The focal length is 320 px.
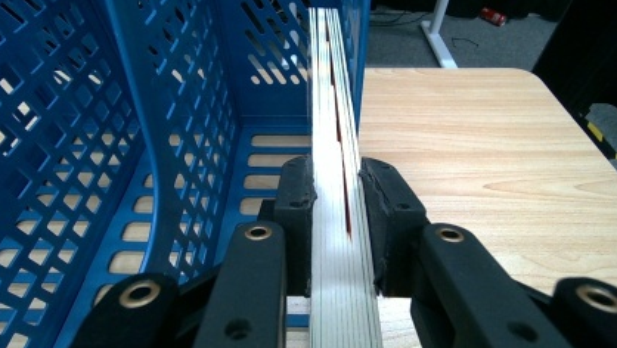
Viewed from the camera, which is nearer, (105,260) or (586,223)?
(105,260)

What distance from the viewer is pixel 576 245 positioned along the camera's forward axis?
229 mm

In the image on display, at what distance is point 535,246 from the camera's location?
22.8cm

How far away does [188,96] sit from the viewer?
166 mm

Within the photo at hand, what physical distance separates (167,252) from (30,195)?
0.088 meters

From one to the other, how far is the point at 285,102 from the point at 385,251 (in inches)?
8.63

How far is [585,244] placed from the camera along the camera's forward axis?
0.752 feet

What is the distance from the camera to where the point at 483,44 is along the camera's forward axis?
159.7 cm

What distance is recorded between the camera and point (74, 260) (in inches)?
7.88

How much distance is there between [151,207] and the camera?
247 millimetres

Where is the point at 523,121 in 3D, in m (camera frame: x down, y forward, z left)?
(-0.051, 0.311, -0.210)

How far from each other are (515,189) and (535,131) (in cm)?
8.3

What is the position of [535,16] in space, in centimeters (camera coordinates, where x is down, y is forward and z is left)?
(-89.1, 179.8, -128.4)

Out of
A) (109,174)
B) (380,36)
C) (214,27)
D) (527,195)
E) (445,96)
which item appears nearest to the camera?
(214,27)

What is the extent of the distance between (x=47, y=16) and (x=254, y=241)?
20.0 cm

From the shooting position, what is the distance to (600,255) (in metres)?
0.224

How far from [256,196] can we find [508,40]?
73.92 inches

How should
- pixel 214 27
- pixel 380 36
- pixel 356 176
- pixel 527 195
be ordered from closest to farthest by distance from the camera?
pixel 356 176 < pixel 214 27 < pixel 527 195 < pixel 380 36

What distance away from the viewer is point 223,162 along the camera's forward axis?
9.51 inches

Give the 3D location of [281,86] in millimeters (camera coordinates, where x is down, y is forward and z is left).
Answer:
(-73, 265, 23)

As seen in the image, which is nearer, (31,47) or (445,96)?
(31,47)

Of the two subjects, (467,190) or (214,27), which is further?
(467,190)

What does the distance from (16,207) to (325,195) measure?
16.3cm
